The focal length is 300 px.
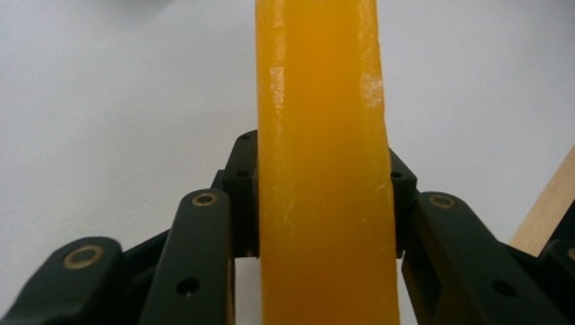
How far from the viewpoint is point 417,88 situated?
0.577 ft

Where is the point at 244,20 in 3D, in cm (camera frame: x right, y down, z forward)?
(-2.5, -8.3, 17.2)

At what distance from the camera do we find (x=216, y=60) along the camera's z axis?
0.545 feet

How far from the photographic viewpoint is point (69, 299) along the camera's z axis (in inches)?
1.91

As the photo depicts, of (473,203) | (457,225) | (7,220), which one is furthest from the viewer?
(473,203)

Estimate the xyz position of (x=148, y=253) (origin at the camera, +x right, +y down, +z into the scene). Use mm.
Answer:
(-33, 22, 70)

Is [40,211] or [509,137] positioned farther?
[509,137]

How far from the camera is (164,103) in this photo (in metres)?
0.159

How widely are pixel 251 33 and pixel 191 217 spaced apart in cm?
13.5

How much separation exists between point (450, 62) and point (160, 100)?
0.174m

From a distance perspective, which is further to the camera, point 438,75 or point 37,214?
point 438,75

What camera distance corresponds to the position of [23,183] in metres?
0.144

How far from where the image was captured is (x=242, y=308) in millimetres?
142

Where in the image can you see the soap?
[323,163]

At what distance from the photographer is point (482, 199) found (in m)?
0.168

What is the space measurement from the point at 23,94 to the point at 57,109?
1.9 cm

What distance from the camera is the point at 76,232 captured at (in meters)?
0.142
